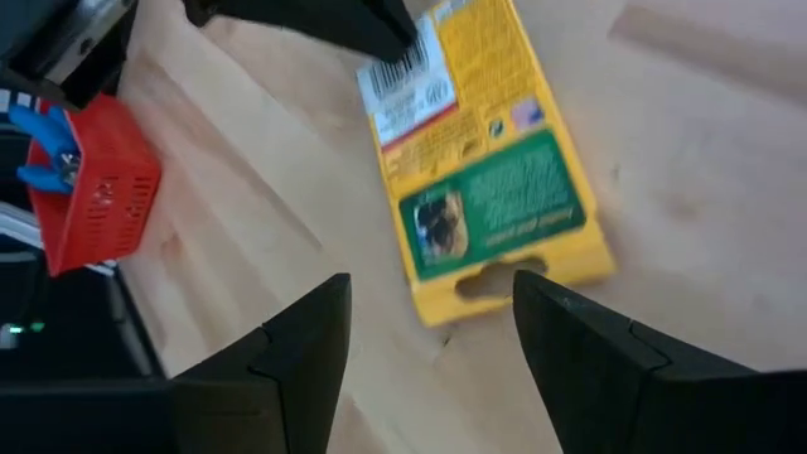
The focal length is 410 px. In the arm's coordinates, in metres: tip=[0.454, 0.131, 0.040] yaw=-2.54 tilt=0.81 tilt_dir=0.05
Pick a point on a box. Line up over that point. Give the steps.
Box: pixel (494, 207)
Where the gripper would land: (503, 283)
Error right in the picture ≈ -0.002 m
Error up in the picture ≈ 0.025 m
Picture right, in the arm's axes = (cos(yaw), sin(yaw)) = (cos(-2.54), sin(-2.54)) = (-0.824, -0.566)
Picture up, in the arm's axes = (-sin(yaw), cos(yaw)) = (0.566, -0.824)
Move = error right * picture right + error up * picture up = -0.002 * (-0.824, -0.566) + 0.025 * (0.566, -0.824) = (0.016, -0.019) m
New position = tip + move = (0.454, 0.131) + (0.016, -0.019) = (0.470, 0.112) m
Length of the move = sqrt(0.016^2 + (-0.019)^2) = 0.025 m
Lined up already (within 0.02 m)? 0.025 >= 0.02, so no
